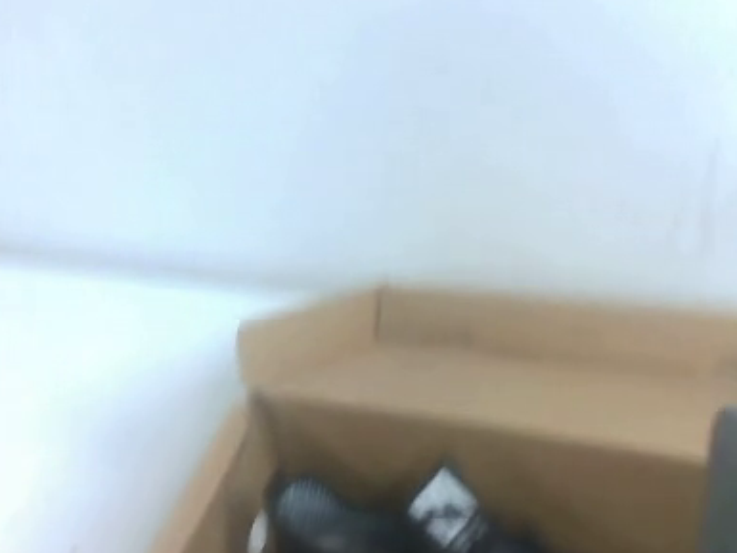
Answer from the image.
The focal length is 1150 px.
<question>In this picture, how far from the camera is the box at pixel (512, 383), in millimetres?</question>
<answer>741 millimetres.</answer>
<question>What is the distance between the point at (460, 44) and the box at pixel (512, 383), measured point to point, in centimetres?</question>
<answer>22.2 centimetres.</answer>
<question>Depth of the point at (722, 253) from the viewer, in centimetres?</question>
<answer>79.0 centimetres.</answer>
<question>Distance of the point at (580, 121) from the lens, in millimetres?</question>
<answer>759 millimetres.</answer>
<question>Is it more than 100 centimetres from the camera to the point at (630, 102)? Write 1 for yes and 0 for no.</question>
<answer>0</answer>
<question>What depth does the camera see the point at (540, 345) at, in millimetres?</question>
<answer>839 millimetres.</answer>
